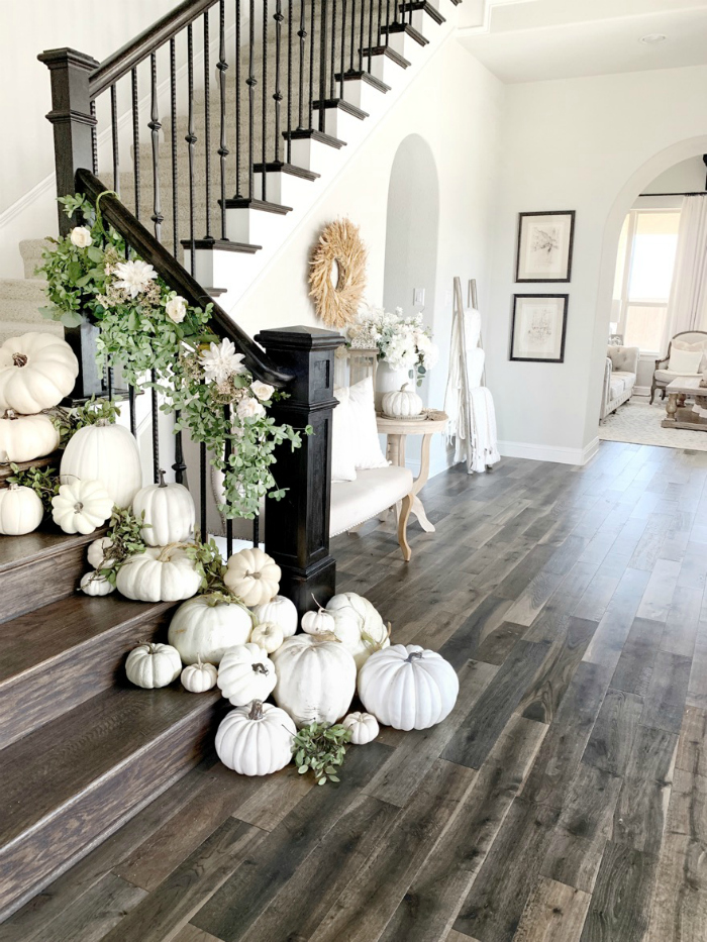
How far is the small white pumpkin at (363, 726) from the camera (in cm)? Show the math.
Edges: (343, 727), (379, 727)
Actual size ≈ 11.0 cm
Apparent size = 379 − 343 = 36 px
Focal length ≈ 760 px
Depth = focal length × actual size ÷ apparent size = 760 × 11.0 ÷ 36 = 232.2 cm
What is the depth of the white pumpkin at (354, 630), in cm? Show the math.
Edges: (337, 594), (377, 651)
Actual size ≈ 24.7 cm
Apparent size = √((377 − 337)² + (651 − 594)²) = 70 px
Depth = focal length × actual size ÷ apparent size = 760 × 24.7 ÷ 70 = 268.2 cm
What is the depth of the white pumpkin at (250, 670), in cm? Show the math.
Edges: (247, 643), (247, 705)
Actual size ≈ 18.1 cm
Apparent size = 705 − 643 = 62 px
Depth = focal length × actual size ÷ apparent size = 760 × 18.1 ÷ 62 = 221.9 cm
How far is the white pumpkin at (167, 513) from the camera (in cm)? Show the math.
Edges: (161, 470), (161, 547)
Actual size ≈ 24.6 cm
Apparent size = 547 − 470 = 77 px
Depth = focal length × actual size ÷ apparent size = 760 × 24.6 ÷ 77 = 242.8 cm
